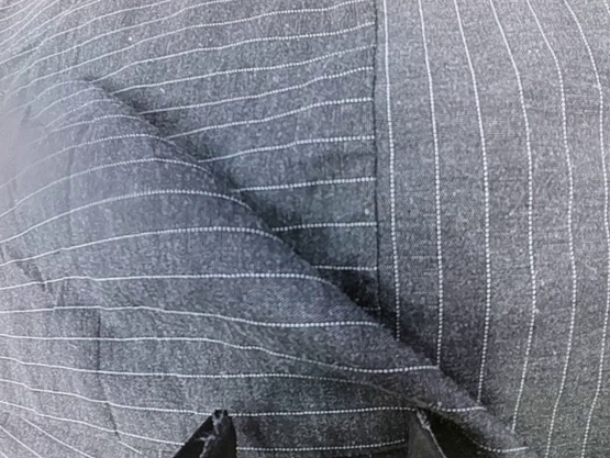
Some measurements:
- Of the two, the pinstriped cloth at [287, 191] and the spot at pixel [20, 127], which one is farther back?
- The spot at pixel [20, 127].
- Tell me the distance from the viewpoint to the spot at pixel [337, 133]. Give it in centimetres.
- 10.3 cm.
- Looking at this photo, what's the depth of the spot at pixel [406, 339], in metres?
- 0.092 m.
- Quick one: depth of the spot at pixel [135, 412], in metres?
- 0.103 m.
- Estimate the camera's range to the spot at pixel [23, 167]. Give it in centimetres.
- 14.9 cm.
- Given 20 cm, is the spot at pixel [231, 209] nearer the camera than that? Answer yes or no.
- Yes.
